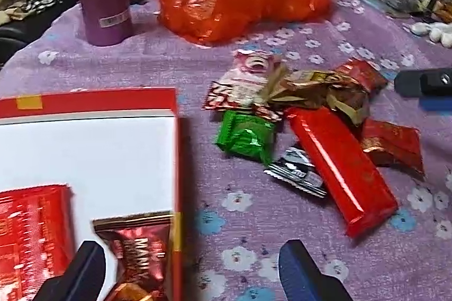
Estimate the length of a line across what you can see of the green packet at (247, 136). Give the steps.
Real size ≈ 4.3 cm
Edge pixels: (220, 127), (272, 144)
Size in pixels = √((272 − 220)² + (144 − 127)²) = 55 px
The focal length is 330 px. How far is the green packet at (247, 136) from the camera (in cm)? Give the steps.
Distance = focal length × real size / size in pixels = 330 × 4.3 / 55 = 25.8 cm
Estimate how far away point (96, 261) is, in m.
0.105
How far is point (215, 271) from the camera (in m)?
0.192
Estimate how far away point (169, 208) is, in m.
0.220
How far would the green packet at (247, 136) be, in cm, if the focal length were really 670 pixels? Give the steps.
Distance = focal length × real size / size in pixels = 670 × 4.3 / 55 = 52.4 cm
